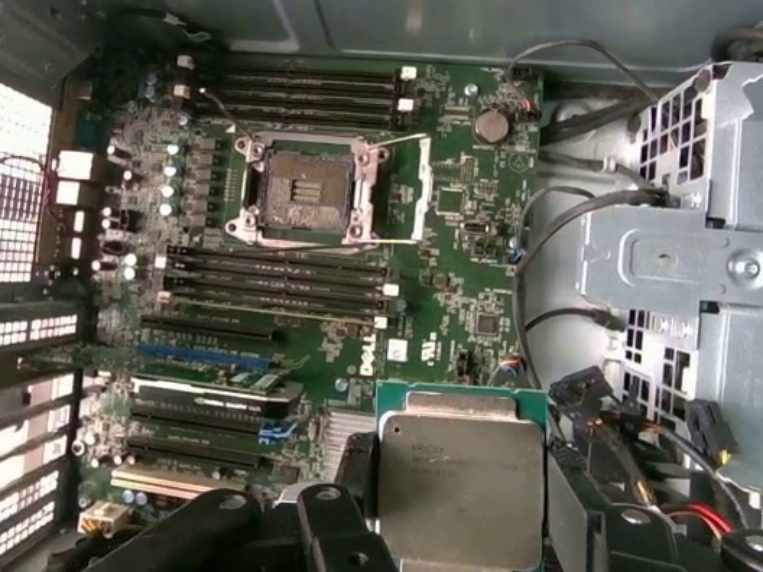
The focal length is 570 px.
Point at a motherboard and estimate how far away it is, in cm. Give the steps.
Pixel: (308, 217)
Edge pixels: (94, 289), (508, 308)
Size in the image = √((508 − 94)² + (308 − 289)²) = 414 px
True size ≈ 27.3 cm
Depth = focal length × true size / size in the image = 570 × 27.3 / 414 = 37.6 cm
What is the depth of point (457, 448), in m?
0.14
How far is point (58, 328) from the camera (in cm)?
35.8
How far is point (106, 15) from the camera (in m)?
0.35
